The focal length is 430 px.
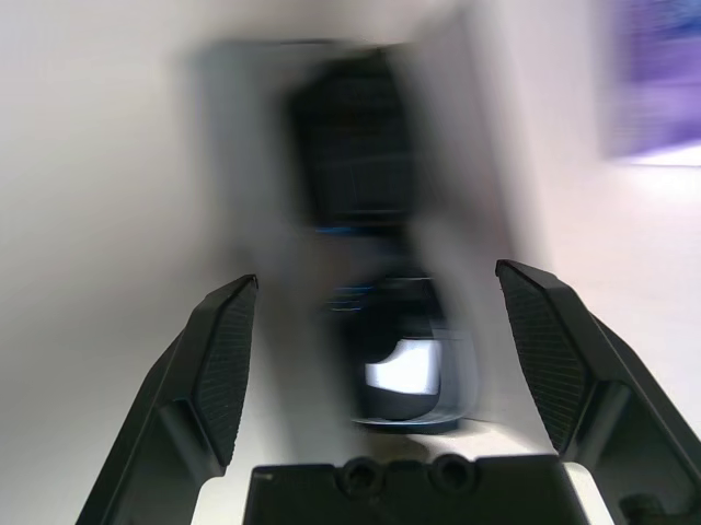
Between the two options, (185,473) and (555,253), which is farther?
(555,253)

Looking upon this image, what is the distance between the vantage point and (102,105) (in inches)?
5.45

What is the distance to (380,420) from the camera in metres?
0.17

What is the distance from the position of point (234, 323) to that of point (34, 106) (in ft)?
0.31

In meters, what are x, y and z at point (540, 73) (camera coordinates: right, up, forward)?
(0.097, 0.093, 0.211)

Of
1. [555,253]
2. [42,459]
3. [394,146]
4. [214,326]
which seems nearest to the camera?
[214,326]

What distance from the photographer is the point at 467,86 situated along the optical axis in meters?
0.19

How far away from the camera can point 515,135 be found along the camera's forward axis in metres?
0.20

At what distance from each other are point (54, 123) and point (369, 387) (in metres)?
0.14

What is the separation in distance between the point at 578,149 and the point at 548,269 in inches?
2.60

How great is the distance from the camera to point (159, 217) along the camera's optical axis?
14.4 cm

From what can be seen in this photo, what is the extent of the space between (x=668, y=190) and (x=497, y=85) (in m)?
0.13

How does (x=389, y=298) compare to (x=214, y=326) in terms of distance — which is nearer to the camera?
(x=214, y=326)

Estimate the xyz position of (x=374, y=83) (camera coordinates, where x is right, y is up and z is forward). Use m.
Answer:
(0.011, 0.068, 0.164)

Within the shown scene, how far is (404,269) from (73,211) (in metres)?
0.12

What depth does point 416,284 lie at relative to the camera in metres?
0.17

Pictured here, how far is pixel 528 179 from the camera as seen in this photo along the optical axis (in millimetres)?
205

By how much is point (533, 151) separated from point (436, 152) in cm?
5.7

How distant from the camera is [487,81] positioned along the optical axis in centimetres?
19.8

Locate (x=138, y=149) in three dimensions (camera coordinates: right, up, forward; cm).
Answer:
(-6.9, 3.8, 14.2)

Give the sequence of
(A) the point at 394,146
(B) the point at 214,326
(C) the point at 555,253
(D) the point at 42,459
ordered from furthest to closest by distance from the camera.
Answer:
(C) the point at 555,253 → (A) the point at 394,146 → (D) the point at 42,459 → (B) the point at 214,326

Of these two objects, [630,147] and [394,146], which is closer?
[394,146]

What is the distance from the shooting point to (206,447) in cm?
8.5
